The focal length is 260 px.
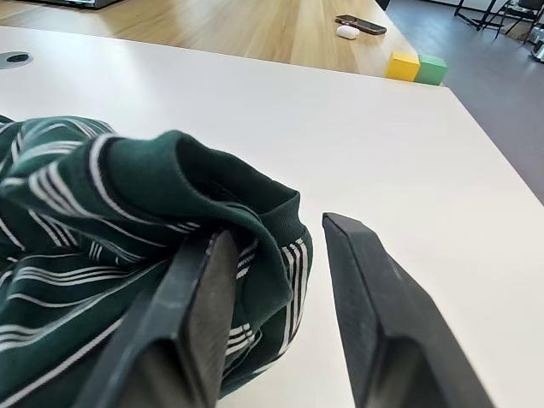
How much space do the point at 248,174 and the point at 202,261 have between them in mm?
38

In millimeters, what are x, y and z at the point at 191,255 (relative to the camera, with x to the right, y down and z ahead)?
(-22, 14, 70)

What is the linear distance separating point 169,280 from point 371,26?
0.86 m

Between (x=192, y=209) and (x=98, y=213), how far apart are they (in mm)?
26

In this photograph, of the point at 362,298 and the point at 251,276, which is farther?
the point at 251,276

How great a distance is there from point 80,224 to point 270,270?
0.06m

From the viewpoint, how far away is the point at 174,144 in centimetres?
7.2

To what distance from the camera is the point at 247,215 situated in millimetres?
87

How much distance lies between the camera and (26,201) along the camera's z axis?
0.07 m

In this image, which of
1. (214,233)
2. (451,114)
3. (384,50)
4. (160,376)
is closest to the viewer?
(160,376)

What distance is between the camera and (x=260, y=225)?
88mm

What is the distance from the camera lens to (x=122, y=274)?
98mm

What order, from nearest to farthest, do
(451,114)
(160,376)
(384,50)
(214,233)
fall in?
(160,376) < (214,233) < (451,114) < (384,50)

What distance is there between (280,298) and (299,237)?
0.087ft

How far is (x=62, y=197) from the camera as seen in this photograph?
72 millimetres

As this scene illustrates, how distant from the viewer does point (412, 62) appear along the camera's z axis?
457mm

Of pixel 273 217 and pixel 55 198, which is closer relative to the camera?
pixel 55 198

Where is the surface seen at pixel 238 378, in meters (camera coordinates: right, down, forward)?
(-0.015, 0.076, 0.111)

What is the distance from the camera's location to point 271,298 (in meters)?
0.10

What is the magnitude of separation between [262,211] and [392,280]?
0.05 metres

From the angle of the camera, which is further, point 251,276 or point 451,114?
point 451,114

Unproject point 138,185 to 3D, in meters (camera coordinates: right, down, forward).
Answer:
(-0.036, -0.005, 0.071)

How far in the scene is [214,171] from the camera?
86 mm
